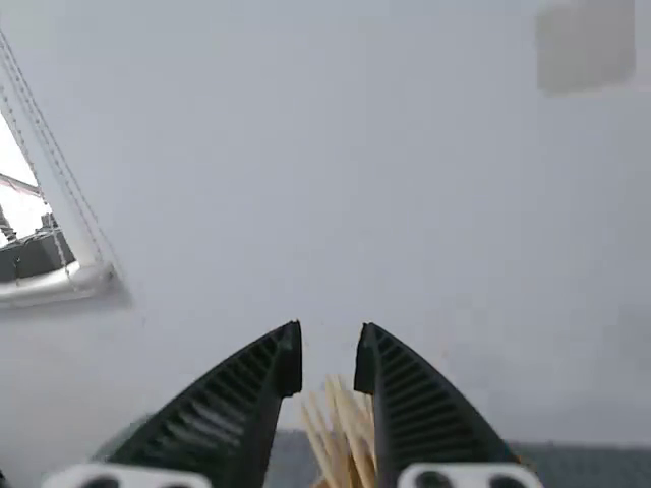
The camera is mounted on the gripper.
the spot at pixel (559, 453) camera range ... 43.3 centimetres
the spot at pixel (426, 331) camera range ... 44.9 centimetres
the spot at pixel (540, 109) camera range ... 33.6 centimetres
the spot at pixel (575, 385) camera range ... 42.6 centimetres
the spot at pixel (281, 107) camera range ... 37.9 centimetres
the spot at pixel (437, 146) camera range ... 36.5 centimetres
